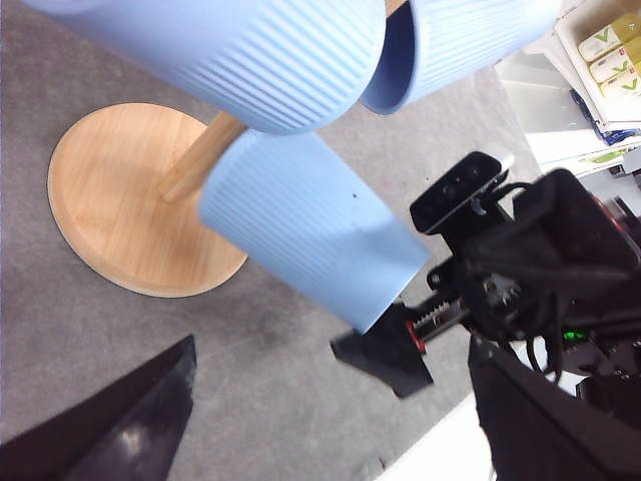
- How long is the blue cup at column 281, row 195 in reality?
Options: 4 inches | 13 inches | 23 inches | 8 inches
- 4 inches
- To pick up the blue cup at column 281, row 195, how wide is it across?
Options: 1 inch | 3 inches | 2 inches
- 3 inches
